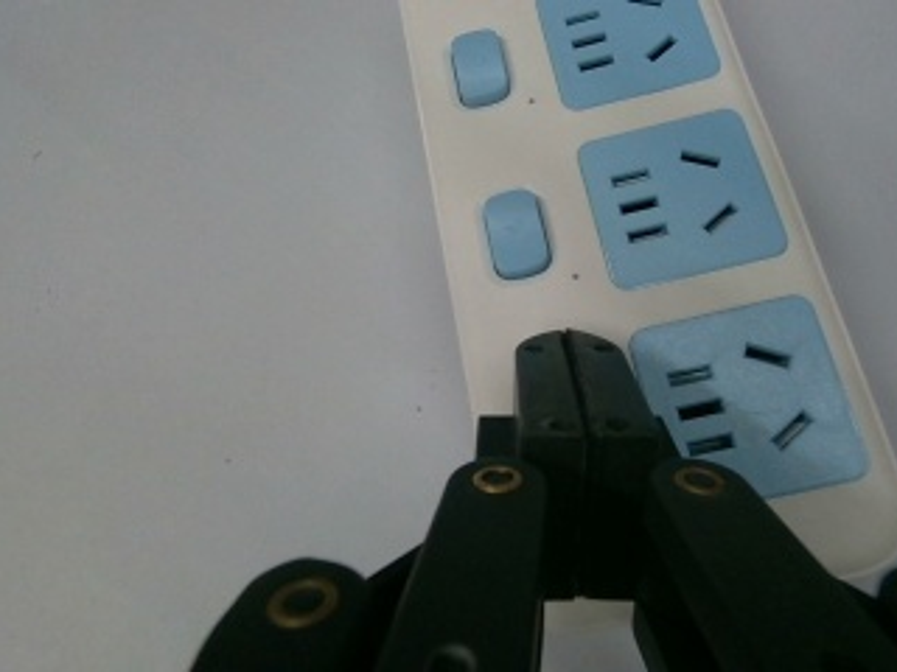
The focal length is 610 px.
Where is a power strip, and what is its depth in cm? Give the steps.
Position in the image: (623, 231)
Edge pixels: (463, 350), (804, 223)
Span in the image = √((804 − 463)² + (350 − 223)²) = 364 px
Real span ≈ 7.0 cm
Distance from the camera = focal length × real span ÷ span in the image = 610 × 7.0 ÷ 364 = 11.7 cm
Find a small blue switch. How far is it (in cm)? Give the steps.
Position in the image: (517, 231)
Edge pixels: (488, 242), (542, 228)
Span in the image = √((542 − 488)² + (242 − 228)²) = 56 px
Real span ≈ 1.1 cm
Distance from the camera = focal length × real span ÷ span in the image = 610 × 1.1 ÷ 56 = 12.0 cm
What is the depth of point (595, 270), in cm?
11.8
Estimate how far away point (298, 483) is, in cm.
14.3
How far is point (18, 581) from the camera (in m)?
0.146
